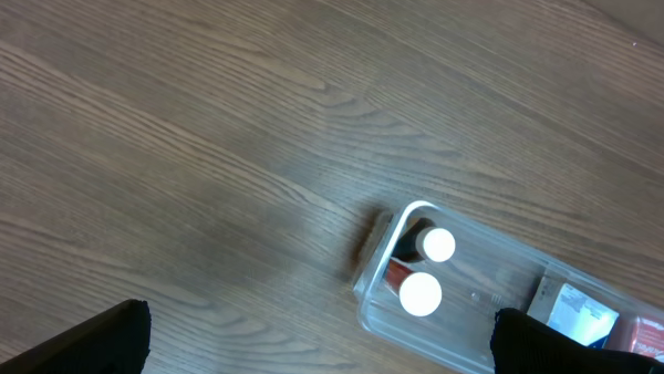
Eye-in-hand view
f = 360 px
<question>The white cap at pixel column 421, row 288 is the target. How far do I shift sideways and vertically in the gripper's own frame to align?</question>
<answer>right by 80 mm, down by 119 mm</answer>
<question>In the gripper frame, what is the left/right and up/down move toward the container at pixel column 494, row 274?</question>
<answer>right by 214 mm, down by 210 mm</answer>
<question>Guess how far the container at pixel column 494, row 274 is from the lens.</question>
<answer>~440 mm</answer>
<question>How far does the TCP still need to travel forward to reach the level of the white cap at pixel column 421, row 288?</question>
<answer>~152 mm</answer>
